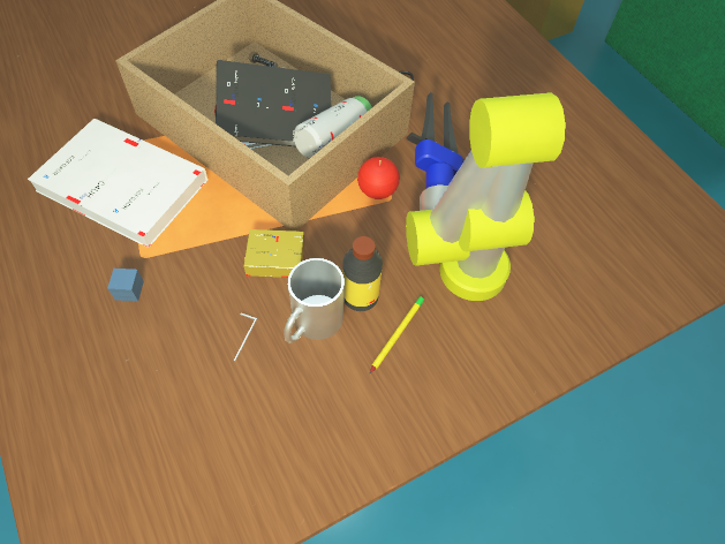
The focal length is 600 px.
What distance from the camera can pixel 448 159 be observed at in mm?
933

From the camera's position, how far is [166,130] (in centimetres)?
104.7

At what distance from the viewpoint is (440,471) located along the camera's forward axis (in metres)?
1.46

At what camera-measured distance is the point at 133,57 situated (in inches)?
39.36

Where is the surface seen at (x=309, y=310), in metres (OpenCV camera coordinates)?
(-0.071, 0.051, 0.794)

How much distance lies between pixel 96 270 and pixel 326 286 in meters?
0.36

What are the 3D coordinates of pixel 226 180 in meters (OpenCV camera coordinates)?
(-0.231, -0.156, 1.012)

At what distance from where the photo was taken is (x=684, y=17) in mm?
1997

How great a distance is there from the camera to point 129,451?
778mm

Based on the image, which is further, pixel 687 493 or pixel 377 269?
pixel 687 493

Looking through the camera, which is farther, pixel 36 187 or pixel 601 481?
pixel 601 481

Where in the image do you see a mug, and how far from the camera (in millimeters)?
(315, 289), 890 millimeters

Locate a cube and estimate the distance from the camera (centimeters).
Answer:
[126, 285], 86.7 centimeters

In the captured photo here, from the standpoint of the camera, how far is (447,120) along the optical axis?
1.00 meters

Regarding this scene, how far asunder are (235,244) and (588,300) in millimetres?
560

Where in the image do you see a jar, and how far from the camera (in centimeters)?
[329, 125], 97.0 centimeters

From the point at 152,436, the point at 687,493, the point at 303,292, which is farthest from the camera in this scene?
the point at 687,493

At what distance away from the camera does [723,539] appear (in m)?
1.40

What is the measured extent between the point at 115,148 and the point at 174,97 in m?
0.15

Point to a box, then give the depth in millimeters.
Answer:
(273, 252), 911 millimeters

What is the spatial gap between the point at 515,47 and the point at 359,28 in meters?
0.33
